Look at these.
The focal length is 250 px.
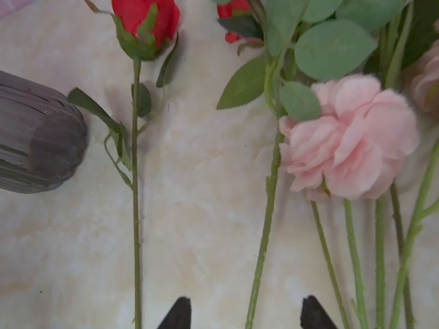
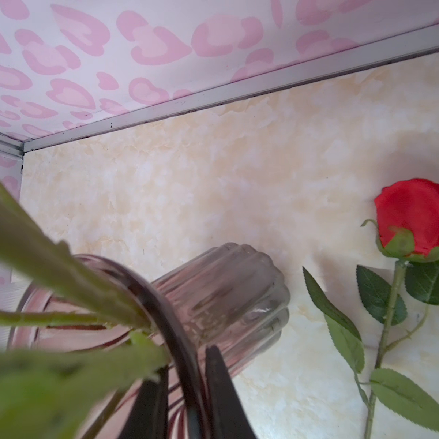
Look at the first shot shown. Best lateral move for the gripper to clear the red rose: right.
